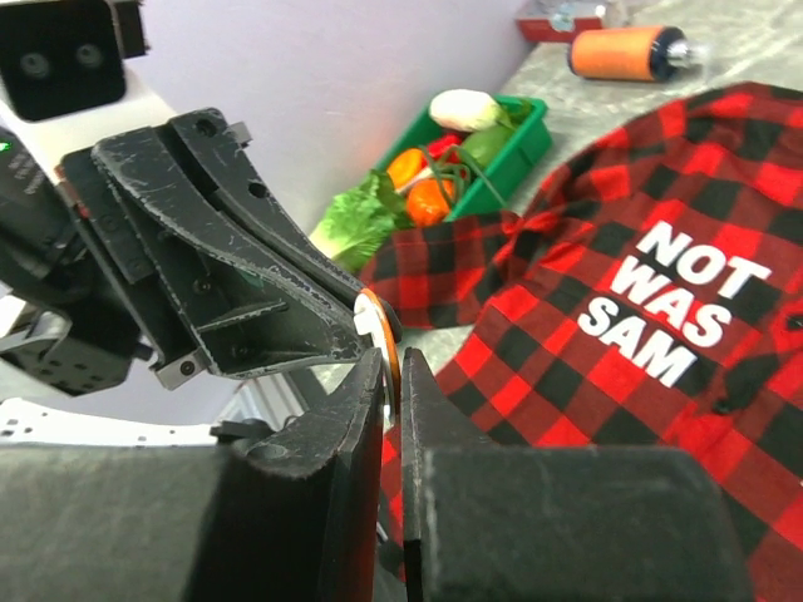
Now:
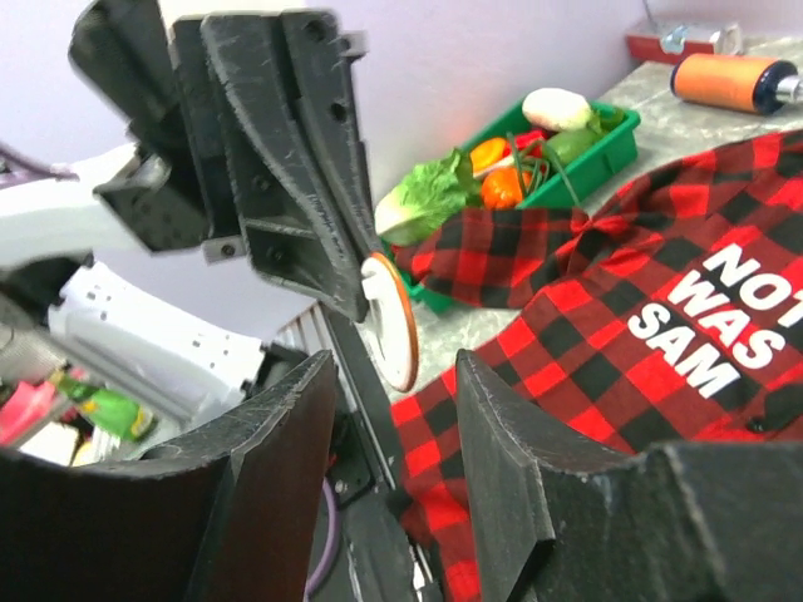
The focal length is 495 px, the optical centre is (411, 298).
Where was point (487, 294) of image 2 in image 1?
[435, 314]
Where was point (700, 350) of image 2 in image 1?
[653, 338]
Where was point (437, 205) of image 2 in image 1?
[365, 232]
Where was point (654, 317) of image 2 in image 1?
[602, 312]
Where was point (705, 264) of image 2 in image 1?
[640, 246]
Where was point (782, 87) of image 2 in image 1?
[672, 52]
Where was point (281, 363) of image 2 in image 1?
[240, 439]
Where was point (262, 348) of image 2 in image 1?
[213, 431]
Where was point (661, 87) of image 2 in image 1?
[561, 66]
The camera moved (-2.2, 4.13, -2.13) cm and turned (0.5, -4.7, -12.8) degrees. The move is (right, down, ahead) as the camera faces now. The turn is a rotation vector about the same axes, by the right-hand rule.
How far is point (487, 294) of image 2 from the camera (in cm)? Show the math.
In image 1: (435, 314)
Lens distortion: small
Corrected for the turn = (435, 314) rotated by (-0.5, 4.7, 12.8) degrees = (471, 328)
Shift in y = 328 - 294 = 34 px
Pixels from centre = 328 - 298 = 30 px
Depth = (focal length * move down - pixels from centre * move ahead) / shift = (495 * 4.13 - 30 * (-2.13)) / 34 = (2044.35 - (-63.9)) / 34 = 2108.25 / 34 = 62.0 cm
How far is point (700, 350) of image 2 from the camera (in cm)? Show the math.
In image 1: (653, 338)
Lens distortion: small
Corrected for the turn = (653, 338) rotated by (-0.5, 4.7, 12.8) degrees = (689, 404)
Shift in y = 404 - 350 = 54 px
Pixels from centre = 404 - 298 = 106 px
Depth = (focal length * move down - pixels from centre * move ahead) / shift = (495 * 4.13 - 106 * (-2.13)) / 54 = (2044.35 - (-225.78)) / 54 = 2270.13 / 54 = 42.0 cm
